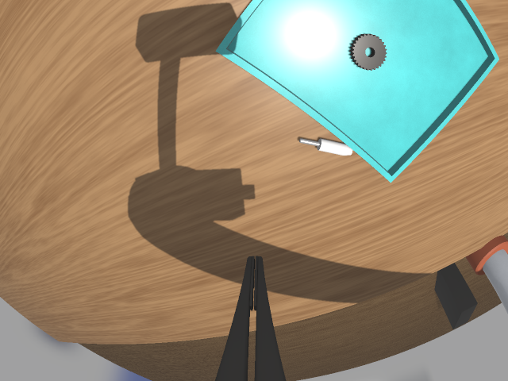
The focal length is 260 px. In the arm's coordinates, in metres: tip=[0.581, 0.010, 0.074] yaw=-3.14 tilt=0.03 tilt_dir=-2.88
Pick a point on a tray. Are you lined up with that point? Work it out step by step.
Tray: at (356, 97)
Spot straight below the gripper: (255, 170)
Gap right in the picture ≈ 0.088 m
Gap up in the picture ≈ 0.071 m
Picture right, in the arm's axes = (cos(yaw), sin(yaw)) = (cos(-3.14), sin(-3.14)) = (-1.000, -0.002)
Picture up, in the arm's axes = (-sin(yaw), cos(yaw)) = (0.002, -1.000)
Move = gap right × picture right + gap up × picture up = 0.088 × (-1.000, -0.002) + 0.071 × (0.002, -1.000) = (-0.088, -0.071) m
Goal = tip + move = (0.581, 0.010) + (-0.088, -0.071) = (0.493, -0.061) m
Length of the move = √((-0.088)² + (-0.071)²) = 0.113 m
Lined up (within 0.02 m)? 0.113 ≥ 0.02, so no
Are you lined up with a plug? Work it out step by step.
Plug: at (329, 146)
Spot straight below the gripper: (255, 170)
Gap right in the picture ≈ 0.065 m
Gap up in the picture ≈ 0.027 m
Picture right, in the arm's axes = (cos(yaw), sin(yaw)) = (cos(-3.14), sin(-3.14)) = (-1.000, -0.002)
Picture up, in the arm's axes = (-sin(yaw), cos(yaw)) = (0.002, -1.000)
Move = gap right × picture right + gap up × picture up = 0.065 × (-1.000, -0.002) + 0.027 × (0.002, -1.000) = (-0.065, -0.027) m
Goal = tip + move = (0.581, 0.010) + (-0.065, -0.027) = (0.516, -0.017) m
Length of the move = √((-0.065)² + (-0.027)²) = 0.070 m
Lined up (within 0.02 m)? 0.070 ≥ 0.02, so no
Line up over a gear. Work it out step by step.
Gear: at (361, 48)
Spot straight below the gripper: (255, 170)
Gap right in the picture ≈ 0.085 m
Gap up in the picture ≈ 0.113 m
Picture right, in the arm's axes = (cos(yaw), sin(yaw)) = (cos(-3.14), sin(-3.14)) = (-1.000, -0.002)
Picture up, in the arm's axes = (-sin(yaw), cos(yaw)) = (0.002, -1.000)
Move = gap right × picture right + gap up × picture up = 0.085 × (-1.000, -0.002) + 0.113 × (0.002, -1.000) = (-0.085, -0.113) m
Goal = tip + move = (0.581, 0.010) + (-0.085, -0.113) = (0.496, -0.103) m
Length of the move = √((-0.085)² + (-0.113)²) = 0.141 m
Lined up before the move (within 0.02 m)? 0.141 ≥ 0.02, so no
